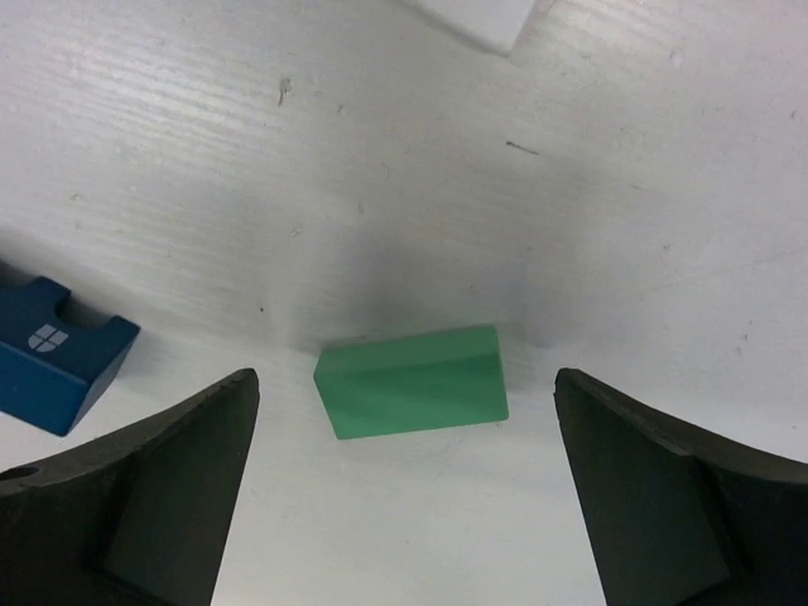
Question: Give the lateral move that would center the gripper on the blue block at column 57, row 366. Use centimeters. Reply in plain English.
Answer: The lateral move that lines the hand up with the blue block at column 57, row 366 is 10.0 cm to the left.

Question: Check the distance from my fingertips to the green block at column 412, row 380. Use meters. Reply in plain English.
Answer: The Euclidean distance from the gripper fingertips to the green block at column 412, row 380 is 0.005 m.

